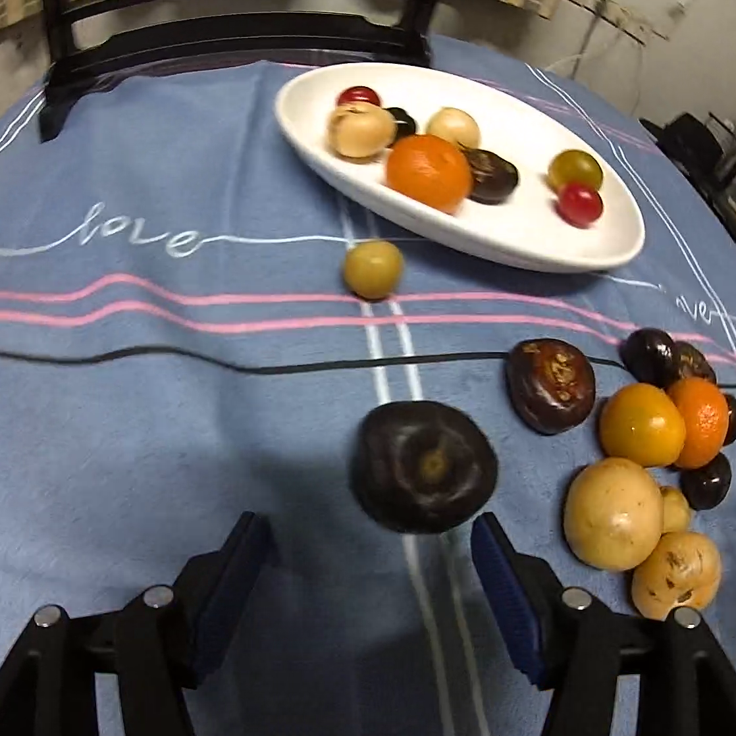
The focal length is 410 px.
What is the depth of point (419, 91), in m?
0.25
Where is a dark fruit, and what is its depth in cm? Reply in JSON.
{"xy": [422, 463], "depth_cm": 12.4}
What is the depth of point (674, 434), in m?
0.14
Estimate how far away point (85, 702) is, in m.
0.05
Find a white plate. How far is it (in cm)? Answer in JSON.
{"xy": [521, 232], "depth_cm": 20.8}
